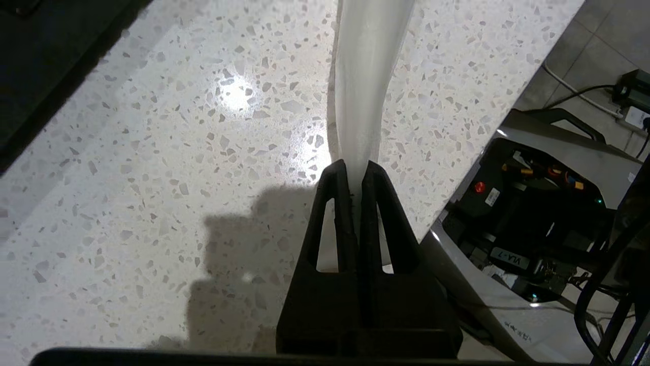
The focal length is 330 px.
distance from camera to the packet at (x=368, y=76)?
About 0.125 metres from the camera.
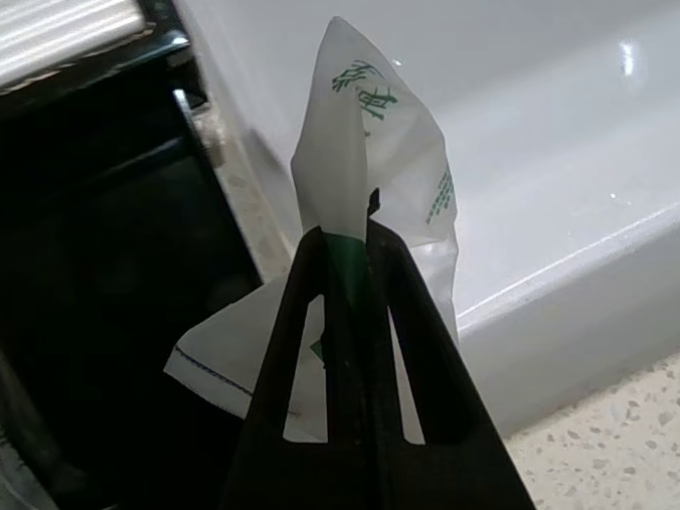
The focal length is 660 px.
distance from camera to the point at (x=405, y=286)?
About 0.109 metres from the camera.
